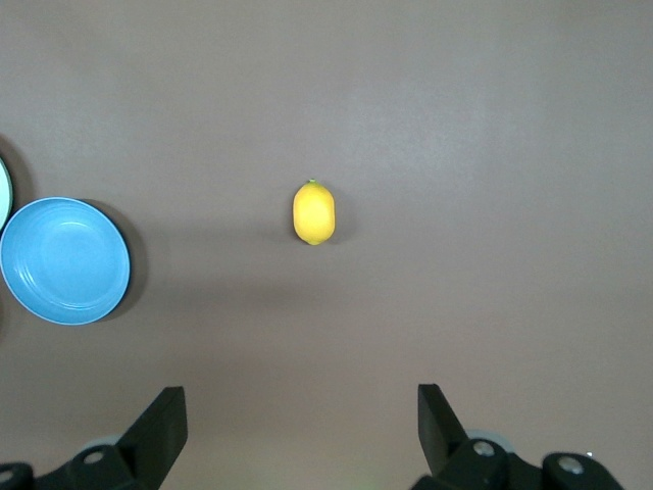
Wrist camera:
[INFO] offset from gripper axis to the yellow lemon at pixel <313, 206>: left 1 cm; up 7 cm
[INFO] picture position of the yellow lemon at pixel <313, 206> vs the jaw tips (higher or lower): higher
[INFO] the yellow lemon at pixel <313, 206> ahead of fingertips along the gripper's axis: 39 cm
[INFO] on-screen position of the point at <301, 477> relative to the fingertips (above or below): below
